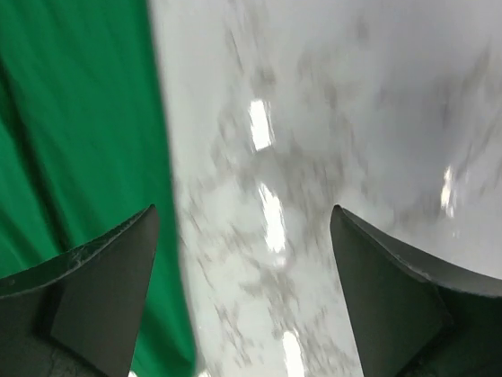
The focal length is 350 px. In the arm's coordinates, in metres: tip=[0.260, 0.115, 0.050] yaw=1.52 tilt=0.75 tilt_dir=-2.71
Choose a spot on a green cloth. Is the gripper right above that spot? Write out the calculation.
Green cloth: pixel (65, 141)
Going straight down, the gripper lands at: (275, 191)
Offset right in the picture: about -0.146 m
Offset up in the picture: about 0.021 m
Picture right, in the arm's axes = (cos(yaw), sin(yaw)) = (cos(1.52), sin(1.52)) = (0.051, 0.999)
Picture up, in the arm's axes = (-sin(yaw), cos(yaw)) = (-0.999, 0.051)
Move = offset right * picture right + offset up * picture up = -0.146 * (0.051, 0.999) + 0.021 * (-0.999, 0.051) = (-0.028, -0.145) m
New position = tip + move = (0.260, 0.115) + (-0.028, -0.145) = (0.232, -0.030) m
Distance to move = sqrt((-0.028)^2 + (-0.145)^2) = 0.148 m
Lined up (within 0.02 m)? 0.148 >= 0.02, so no
